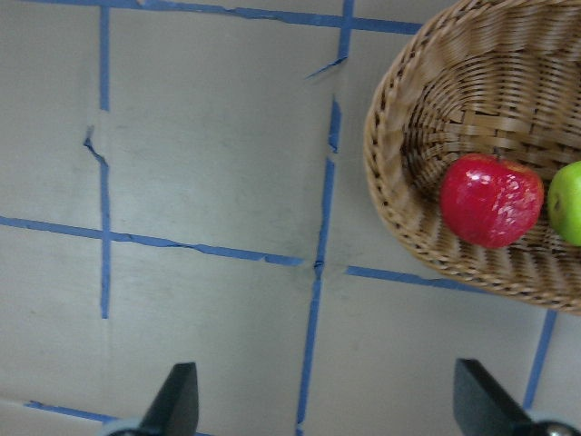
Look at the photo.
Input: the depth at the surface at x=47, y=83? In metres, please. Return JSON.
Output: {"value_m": 0.432}
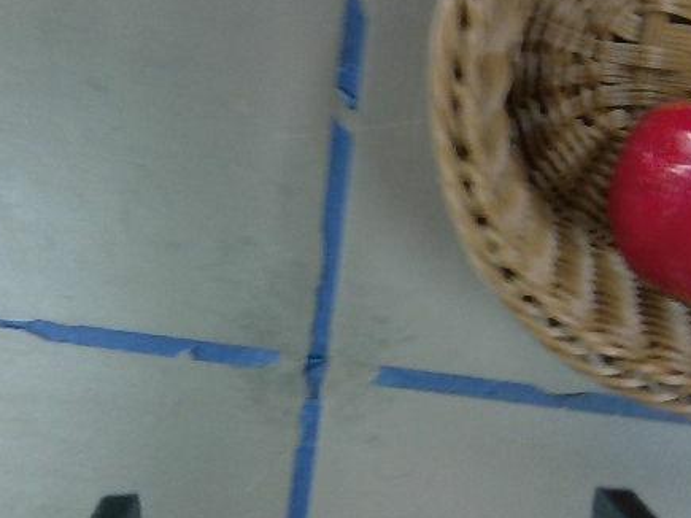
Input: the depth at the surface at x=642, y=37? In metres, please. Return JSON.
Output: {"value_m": 0.304}
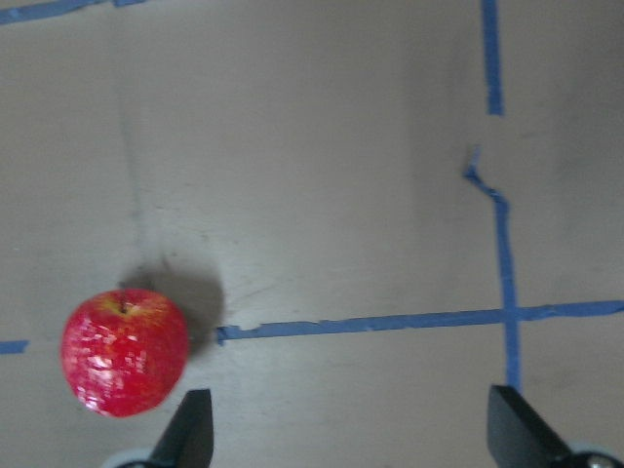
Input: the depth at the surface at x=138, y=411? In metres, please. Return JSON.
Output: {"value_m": 0.277}
